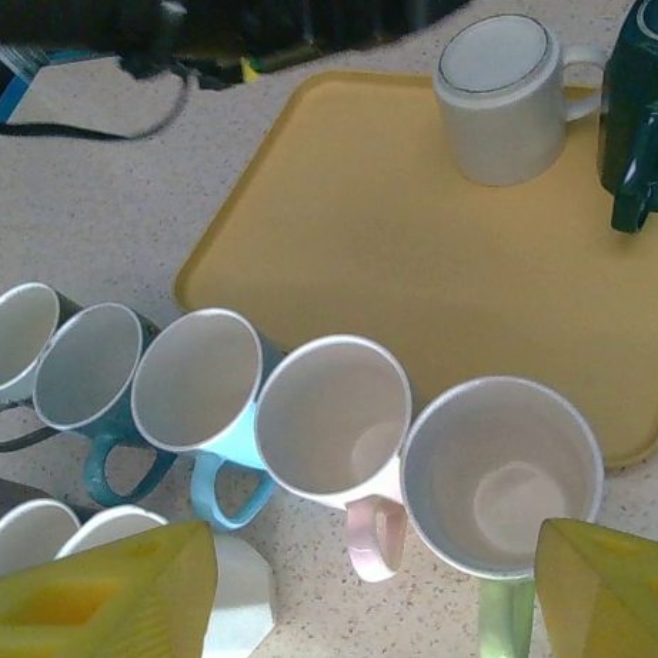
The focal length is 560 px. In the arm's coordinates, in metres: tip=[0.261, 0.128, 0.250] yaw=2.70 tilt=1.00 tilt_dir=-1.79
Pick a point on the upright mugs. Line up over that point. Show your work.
Upright mugs: at (336, 418)
Where the gripper would land: (497, 601)
Error right in the image: about -0.091 m
Error up in the image: about 0.106 m
Image right, in the arm's axes = (cos(yaw), sin(yaw)) = (cos(2.70), sin(2.70)) = (-0.904, 0.427)
Image up, in the arm's axes = (-sin(yaw), cos(yaw)) = (-0.427, -0.904)
Move = error right * image right + error up * image up = -0.091 * (-0.904, 0.427) + 0.106 * (-0.427, -0.904) = (0.037, -0.135) m
Goal = tip + move = (0.261, 0.128) + (0.037, -0.135) = (0.298, -0.007) m
Length of the move = sqrt(0.037^2 + (-0.135)^2) = 0.140 m
Already lined up (within 0.02 m)? 0.140 >= 0.02, so no
